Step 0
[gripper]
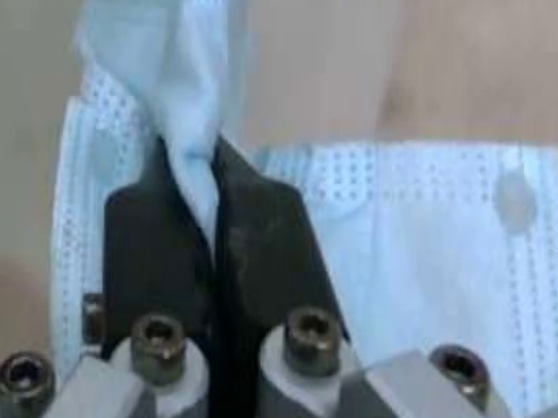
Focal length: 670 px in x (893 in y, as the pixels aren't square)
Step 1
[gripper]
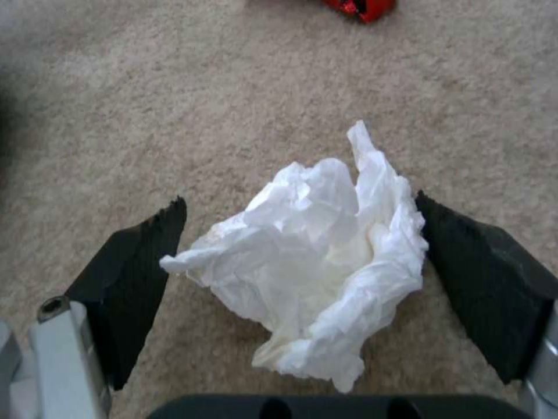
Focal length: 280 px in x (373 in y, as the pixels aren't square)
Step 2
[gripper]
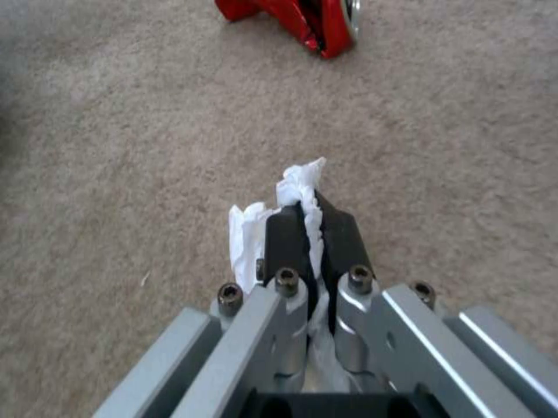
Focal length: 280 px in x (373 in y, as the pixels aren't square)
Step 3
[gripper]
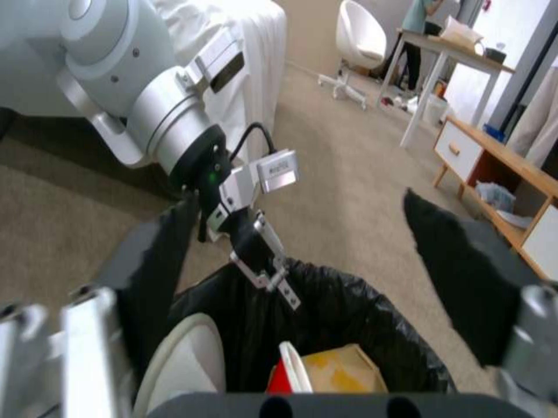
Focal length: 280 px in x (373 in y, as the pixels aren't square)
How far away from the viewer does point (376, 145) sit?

92.7 in

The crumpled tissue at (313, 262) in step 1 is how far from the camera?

3.8 in

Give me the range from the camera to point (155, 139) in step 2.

7.9 in

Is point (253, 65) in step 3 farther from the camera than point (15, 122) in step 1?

yes

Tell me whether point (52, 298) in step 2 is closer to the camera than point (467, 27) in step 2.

yes

